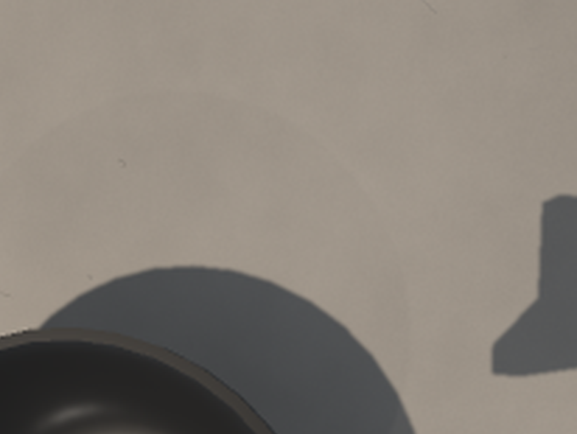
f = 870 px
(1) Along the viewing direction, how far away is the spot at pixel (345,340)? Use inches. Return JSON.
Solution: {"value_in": 9.0}
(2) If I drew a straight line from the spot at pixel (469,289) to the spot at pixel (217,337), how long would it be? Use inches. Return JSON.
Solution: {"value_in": 2.7}
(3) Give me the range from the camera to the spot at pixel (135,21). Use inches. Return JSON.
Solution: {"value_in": 9.5}
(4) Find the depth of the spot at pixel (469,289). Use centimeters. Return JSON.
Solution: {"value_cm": 22.4}
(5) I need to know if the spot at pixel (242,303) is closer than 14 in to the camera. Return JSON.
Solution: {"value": true}
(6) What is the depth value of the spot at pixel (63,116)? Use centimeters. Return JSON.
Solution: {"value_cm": 24.5}
